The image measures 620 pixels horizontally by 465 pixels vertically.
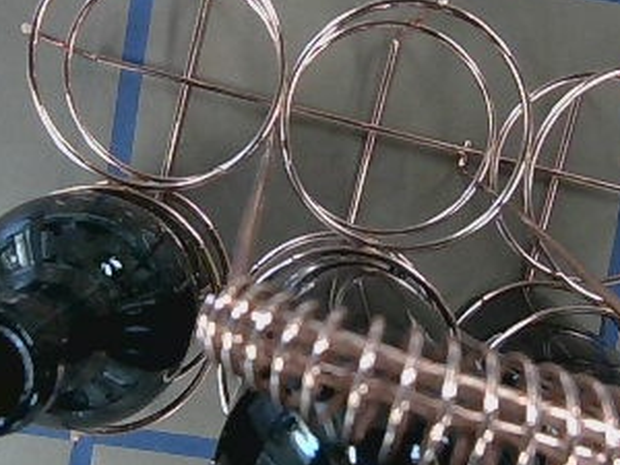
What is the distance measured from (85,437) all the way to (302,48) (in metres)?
0.207

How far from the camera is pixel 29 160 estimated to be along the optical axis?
1.438ft

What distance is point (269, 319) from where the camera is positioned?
4.88 inches

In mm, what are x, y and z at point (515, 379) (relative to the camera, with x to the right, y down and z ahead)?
(27, 19, 125)

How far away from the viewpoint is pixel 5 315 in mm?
190

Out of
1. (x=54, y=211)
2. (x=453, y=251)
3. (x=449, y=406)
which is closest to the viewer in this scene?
(x=449, y=406)

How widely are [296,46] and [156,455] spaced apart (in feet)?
0.663

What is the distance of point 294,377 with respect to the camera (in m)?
0.122

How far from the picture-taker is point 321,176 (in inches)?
17.32

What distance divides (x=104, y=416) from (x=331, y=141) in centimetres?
19.5

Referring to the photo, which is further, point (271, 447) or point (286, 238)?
point (286, 238)

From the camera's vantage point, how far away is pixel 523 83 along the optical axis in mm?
436

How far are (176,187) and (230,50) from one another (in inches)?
3.11

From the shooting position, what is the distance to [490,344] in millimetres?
397

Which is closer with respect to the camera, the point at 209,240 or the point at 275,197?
the point at 209,240

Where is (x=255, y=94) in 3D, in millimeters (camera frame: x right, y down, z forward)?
(-25, -63, 434)

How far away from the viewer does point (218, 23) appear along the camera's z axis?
43.3 cm

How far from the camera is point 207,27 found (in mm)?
433

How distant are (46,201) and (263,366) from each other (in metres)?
0.196

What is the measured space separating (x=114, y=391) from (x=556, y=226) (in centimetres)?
24.3

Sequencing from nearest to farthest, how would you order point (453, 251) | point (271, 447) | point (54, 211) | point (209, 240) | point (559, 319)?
point (271, 447), point (54, 211), point (209, 240), point (559, 319), point (453, 251)

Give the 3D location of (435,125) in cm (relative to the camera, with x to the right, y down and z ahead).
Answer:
(5.7, -4.9, 43.7)

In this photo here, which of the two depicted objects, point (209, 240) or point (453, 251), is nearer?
point (209, 240)
